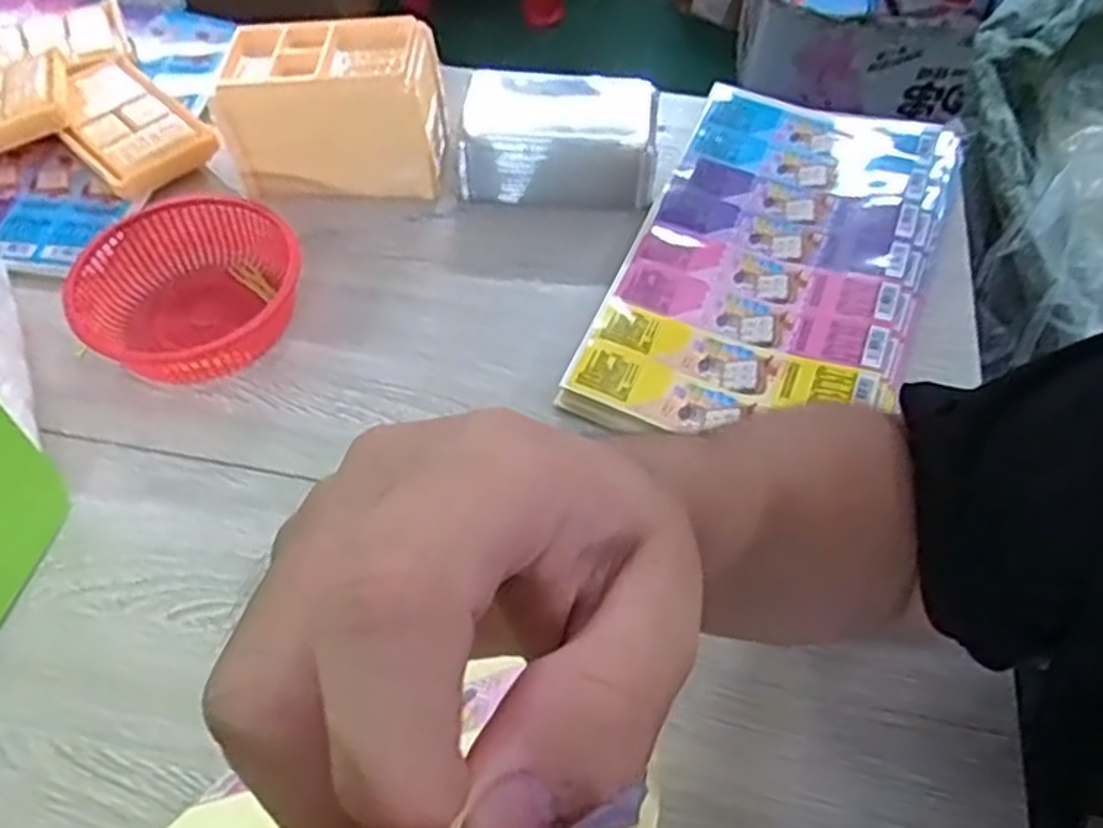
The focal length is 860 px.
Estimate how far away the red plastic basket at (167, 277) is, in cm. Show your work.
Opposite edges: (62, 286), (298, 286)
Actual size ≈ 15.1 cm
Apparent size = 298 − 62 = 236 px
Depth = focal length × actual size ÷ apparent size = 860 × 15.1 ÷ 236 = 55.0 cm
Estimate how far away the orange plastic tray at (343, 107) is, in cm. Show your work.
Opposite edges: (210, 107), (445, 107)
Actual size ≈ 17.0 cm
Apparent size = 445 − 210 = 235 px
Depth = focal length × actual size ÷ apparent size = 860 × 17.0 ÷ 235 = 62.2 cm
